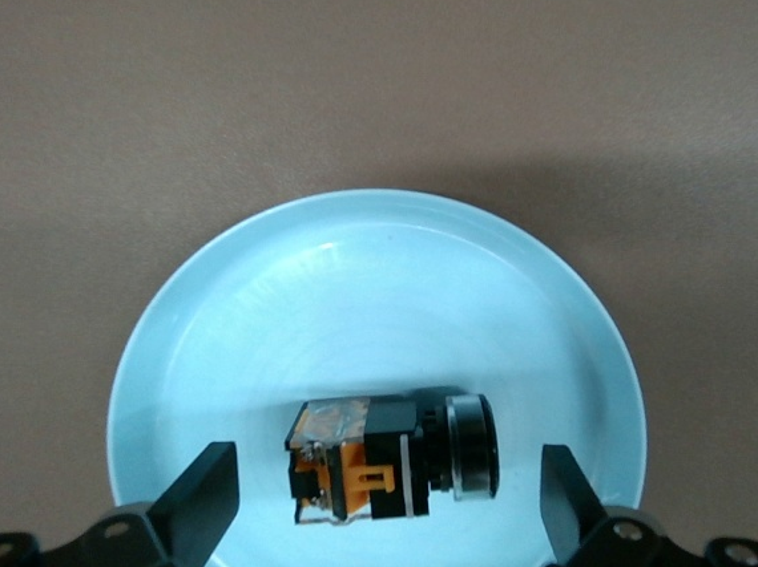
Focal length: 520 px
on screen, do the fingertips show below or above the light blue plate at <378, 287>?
The fingertips appear below the light blue plate at <378, 287> in the 2D image.
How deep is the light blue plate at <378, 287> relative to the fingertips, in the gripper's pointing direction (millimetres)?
About 22 millimetres, forward only.
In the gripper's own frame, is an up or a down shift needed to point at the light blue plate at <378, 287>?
Go up.
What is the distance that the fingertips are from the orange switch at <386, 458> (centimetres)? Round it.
Looks like 1 centimetre.
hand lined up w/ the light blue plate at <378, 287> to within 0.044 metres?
no
